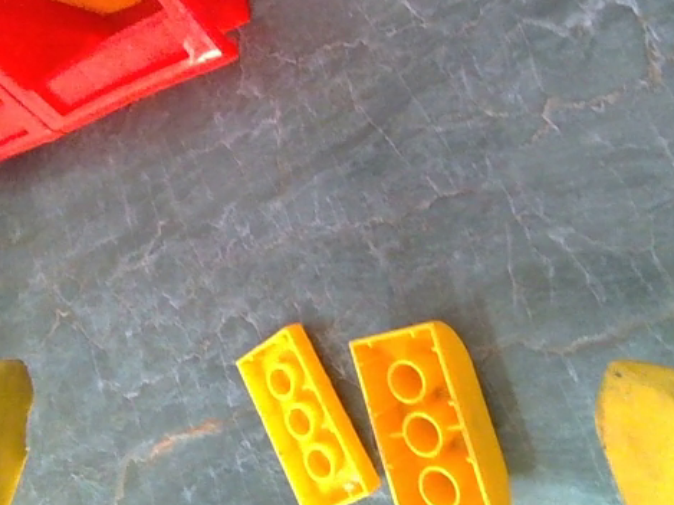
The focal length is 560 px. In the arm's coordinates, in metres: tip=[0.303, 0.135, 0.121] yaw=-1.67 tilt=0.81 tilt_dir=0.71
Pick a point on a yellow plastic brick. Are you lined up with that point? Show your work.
Yellow plastic brick: pixel (325, 461)
Going straight down, the gripper lands at: (517, 305)
Gap right in the picture ≈ -0.069 m
Gap up in the picture ≈ -0.062 m
Picture right, in the arm's axes = (cos(yaw), sin(yaw)) = (cos(-1.67), sin(-1.67)) = (-0.099, -0.995)
Picture up, in the arm's axes = (-sin(yaw), cos(yaw)) = (0.995, -0.099)
Move = gap right · picture right + gap up · picture up = -0.069 · (-0.099, -0.995) + (-0.062) · (0.995, -0.099) = (-0.055, 0.075) m
Goal = tip + move = (0.303, 0.135) + (-0.055, 0.075) = (0.248, 0.210) m
Length of the move = √((-0.055)² + 0.075²) = 0.093 m
Lined up (within 0.02 m)? 0.093 ≥ 0.02, so no
